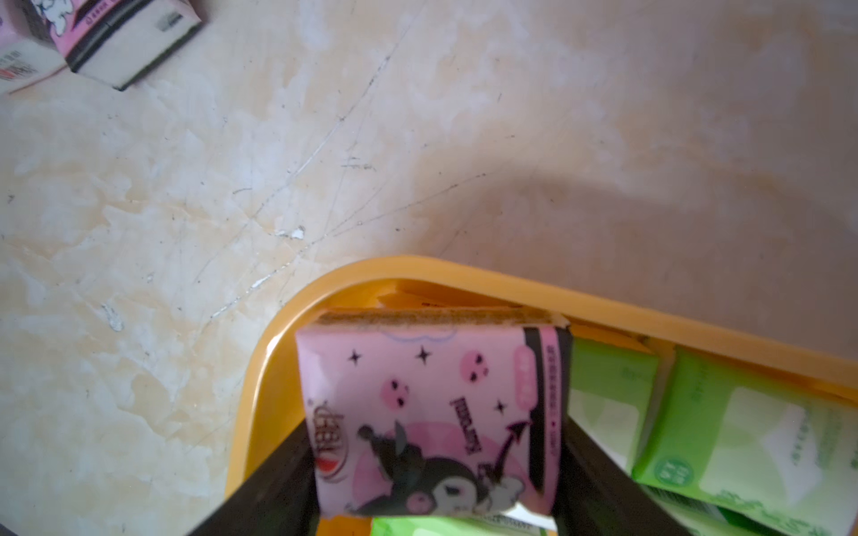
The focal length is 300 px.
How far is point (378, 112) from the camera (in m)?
0.143
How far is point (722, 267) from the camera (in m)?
0.134
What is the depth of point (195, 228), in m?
0.156
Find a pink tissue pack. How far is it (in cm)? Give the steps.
Location: (394, 432)
Edge pixels: (306, 413), (563, 410)
Size in the image = sqrt((563 - 306)^2 + (413 - 410)^2) = 257 px
True size ≈ 6.3 cm
Distance from the camera = focal length * true size / size in the image = 300 * 6.3 / 257 = 7.4 cm
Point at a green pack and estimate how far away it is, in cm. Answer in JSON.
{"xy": [752, 445], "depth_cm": 10.1}
